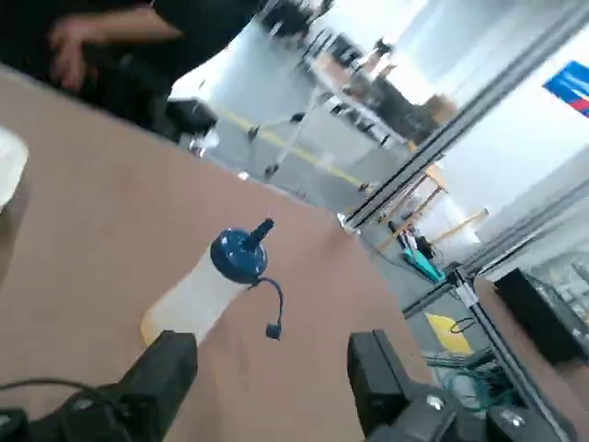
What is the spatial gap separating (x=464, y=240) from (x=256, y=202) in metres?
3.124

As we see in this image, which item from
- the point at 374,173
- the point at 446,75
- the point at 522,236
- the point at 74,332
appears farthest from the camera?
the point at 446,75

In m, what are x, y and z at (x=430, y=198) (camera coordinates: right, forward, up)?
(1.021, 2.732, 0.203)

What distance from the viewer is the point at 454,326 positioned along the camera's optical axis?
9.004ft

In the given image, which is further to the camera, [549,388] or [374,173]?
[374,173]

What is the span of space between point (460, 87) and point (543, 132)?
1.581 metres

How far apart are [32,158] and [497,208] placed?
355.1 centimetres

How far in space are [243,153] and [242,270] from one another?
2.397 metres

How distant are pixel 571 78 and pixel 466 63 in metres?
1.610

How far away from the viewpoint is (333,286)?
0.694 m

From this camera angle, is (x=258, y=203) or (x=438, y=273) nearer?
(x=258, y=203)

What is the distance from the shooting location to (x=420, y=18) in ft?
17.118

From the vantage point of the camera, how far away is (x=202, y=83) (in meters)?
2.779

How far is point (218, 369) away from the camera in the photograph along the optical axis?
1.366 feet

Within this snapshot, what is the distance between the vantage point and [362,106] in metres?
2.503

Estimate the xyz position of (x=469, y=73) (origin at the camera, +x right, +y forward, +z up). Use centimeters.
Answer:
(213.7, 437.6, 188.0)

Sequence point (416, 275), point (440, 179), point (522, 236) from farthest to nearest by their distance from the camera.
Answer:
point (416, 275)
point (440, 179)
point (522, 236)

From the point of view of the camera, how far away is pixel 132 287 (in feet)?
1.361

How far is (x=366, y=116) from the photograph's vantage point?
7.850 feet

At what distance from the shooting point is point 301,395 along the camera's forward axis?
46.8 centimetres

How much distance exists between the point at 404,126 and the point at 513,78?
197.7 cm

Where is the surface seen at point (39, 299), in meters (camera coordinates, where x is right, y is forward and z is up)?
(-0.251, 0.343, -0.073)

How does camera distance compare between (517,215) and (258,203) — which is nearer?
(258,203)
